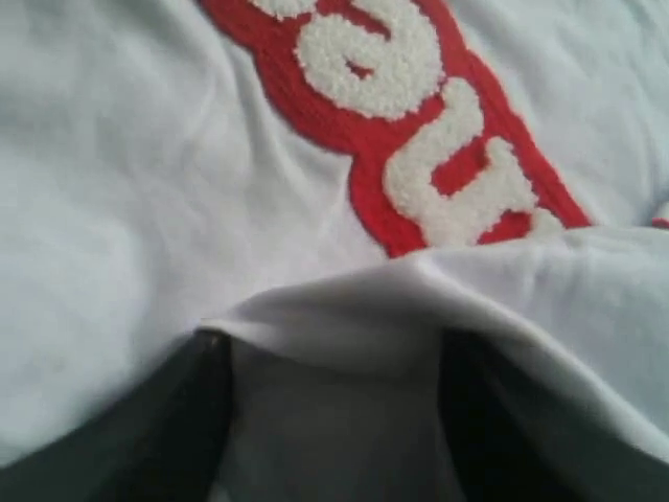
- the point at 608,182-the point at 563,484 closer to camera: point at 563,484
- depth reading for the point at 478,29 (cm): 16
- the point at 120,410 distance from viewpoint (cm): 8
- the point at 172,310 depth (cm): 12
